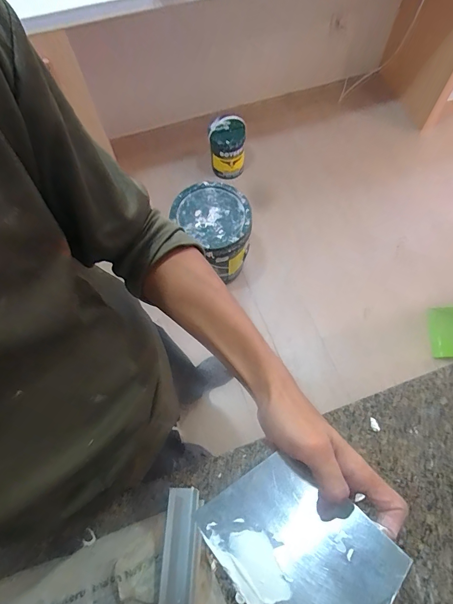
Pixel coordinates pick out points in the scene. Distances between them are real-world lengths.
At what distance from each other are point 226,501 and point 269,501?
36 mm

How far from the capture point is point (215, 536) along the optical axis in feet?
0.818

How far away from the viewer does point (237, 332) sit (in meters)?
0.313

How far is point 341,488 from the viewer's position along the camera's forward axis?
21.3 centimetres

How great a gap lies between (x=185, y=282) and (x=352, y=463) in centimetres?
22.3

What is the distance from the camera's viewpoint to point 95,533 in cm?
42.9

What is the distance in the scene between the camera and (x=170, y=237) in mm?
371

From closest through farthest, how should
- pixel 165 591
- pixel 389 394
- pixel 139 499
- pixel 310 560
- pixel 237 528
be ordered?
1. pixel 310 560
2. pixel 237 528
3. pixel 165 591
4. pixel 139 499
5. pixel 389 394

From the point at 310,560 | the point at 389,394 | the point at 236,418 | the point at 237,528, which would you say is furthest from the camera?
the point at 236,418

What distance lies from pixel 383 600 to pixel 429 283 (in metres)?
1.901

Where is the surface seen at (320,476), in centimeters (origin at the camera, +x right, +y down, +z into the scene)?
(6.3, 11.6, 21.6)

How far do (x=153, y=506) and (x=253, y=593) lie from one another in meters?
0.264

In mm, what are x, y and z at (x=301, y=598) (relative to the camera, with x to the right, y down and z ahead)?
(50, 198, 207)

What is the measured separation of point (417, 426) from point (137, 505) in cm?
41.0

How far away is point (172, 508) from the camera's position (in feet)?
1.334

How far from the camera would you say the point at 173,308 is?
1.183ft

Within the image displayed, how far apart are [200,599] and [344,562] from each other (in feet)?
0.913

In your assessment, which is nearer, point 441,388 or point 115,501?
point 115,501

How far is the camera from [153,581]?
0.370m

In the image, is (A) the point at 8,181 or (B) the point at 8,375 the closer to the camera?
(A) the point at 8,181

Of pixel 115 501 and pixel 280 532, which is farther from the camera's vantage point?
pixel 115 501

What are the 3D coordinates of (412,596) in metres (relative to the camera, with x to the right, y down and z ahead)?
(0.235, 0.372, 0.387)

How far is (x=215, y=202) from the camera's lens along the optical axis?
140.9cm
